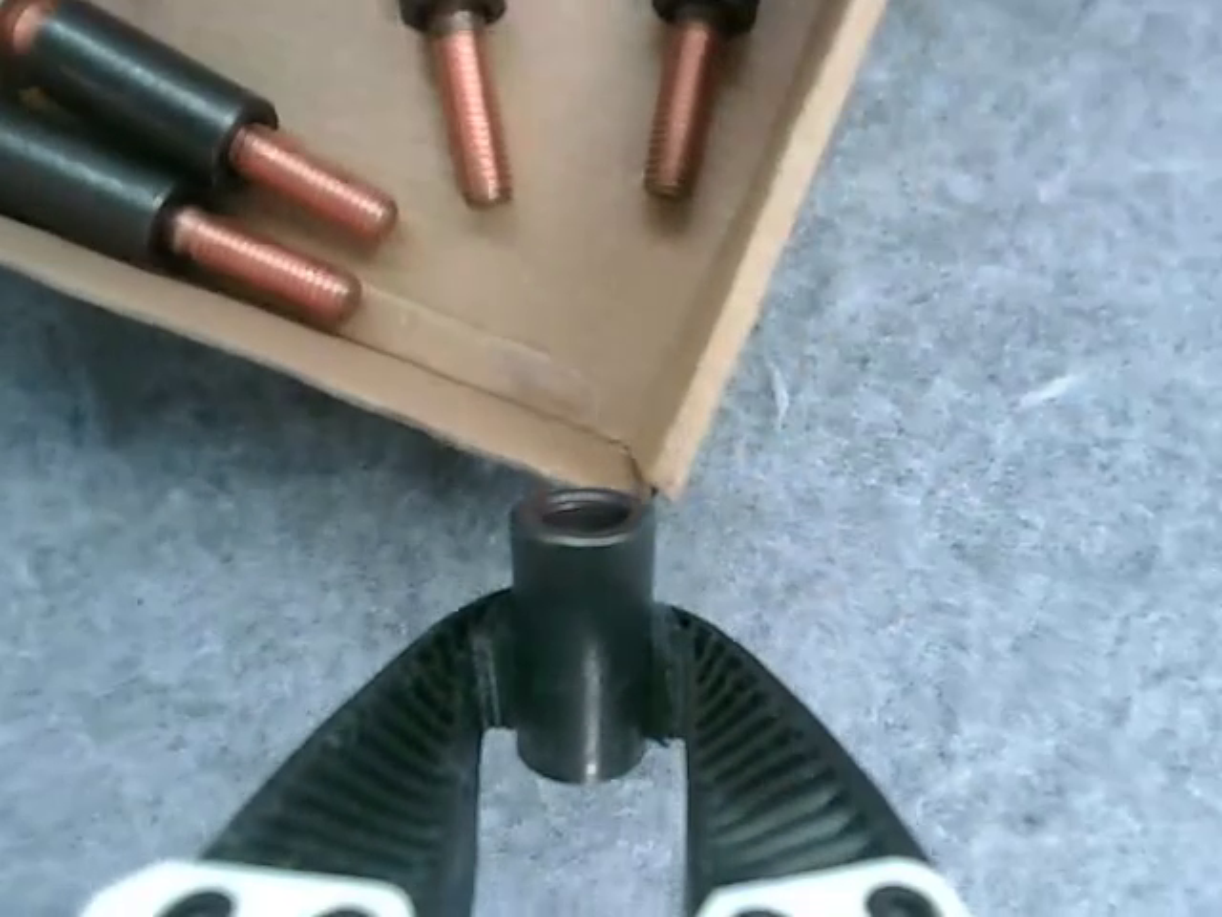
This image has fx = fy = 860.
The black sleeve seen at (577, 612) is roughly 1.8 centimeters across.
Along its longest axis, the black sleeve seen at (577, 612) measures 3.9 centimeters.
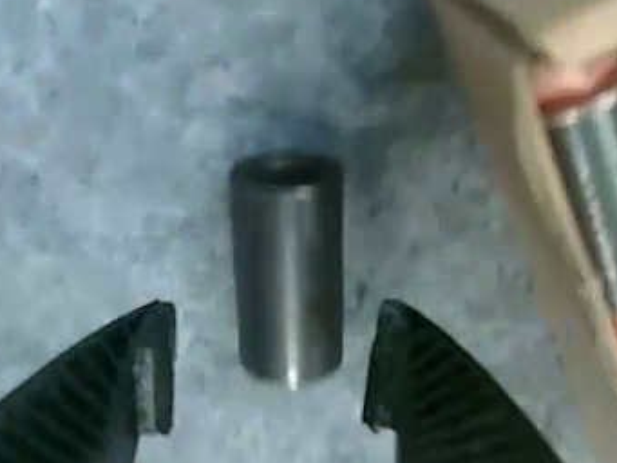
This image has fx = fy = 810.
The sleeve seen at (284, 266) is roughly 1.7 centimeters across.
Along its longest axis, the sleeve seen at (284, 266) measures 3.8 centimeters.
